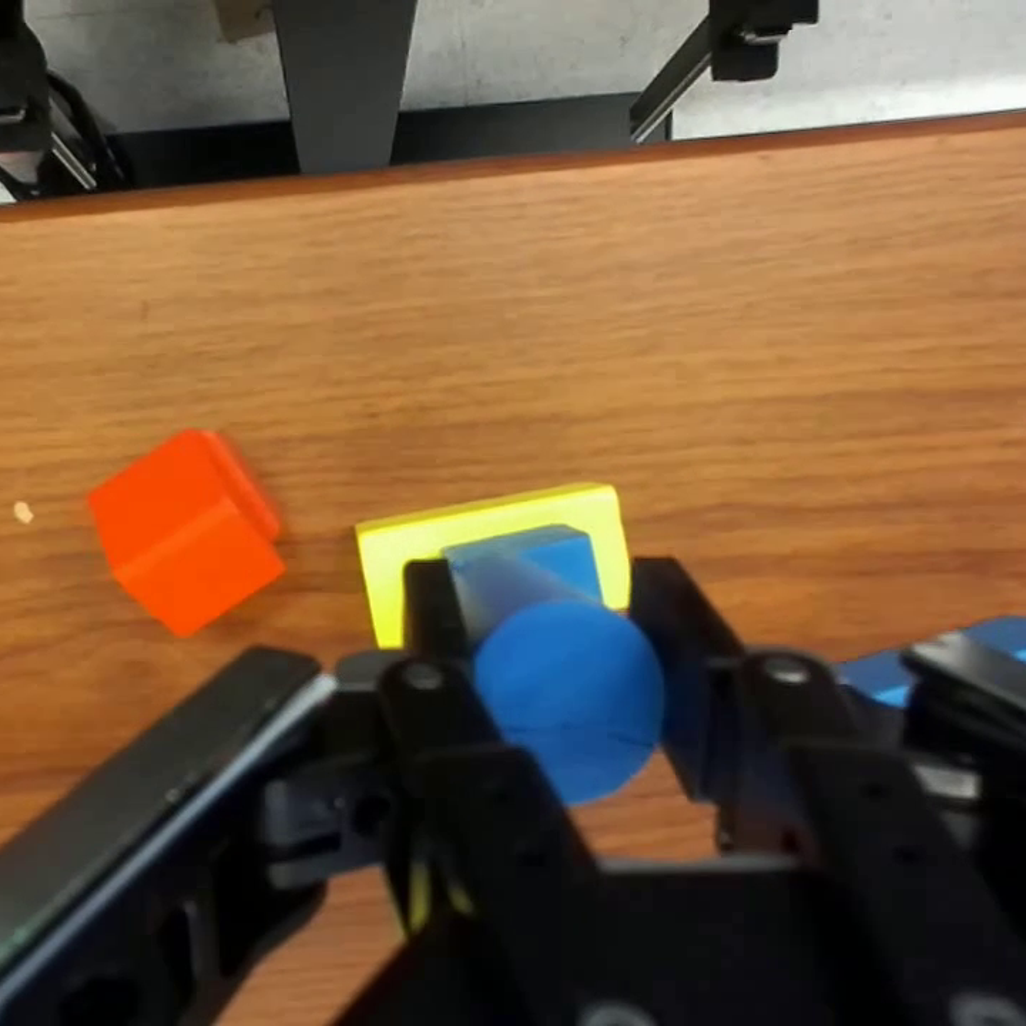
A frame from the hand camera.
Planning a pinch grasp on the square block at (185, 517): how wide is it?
3.8 cm
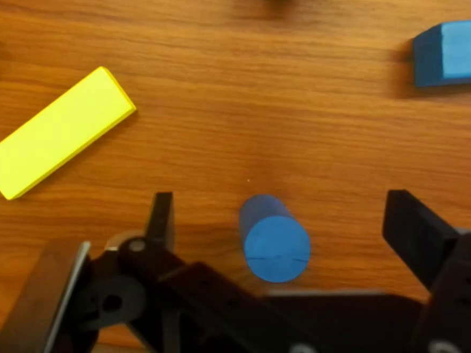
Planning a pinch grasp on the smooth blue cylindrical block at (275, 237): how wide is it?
3.1 cm
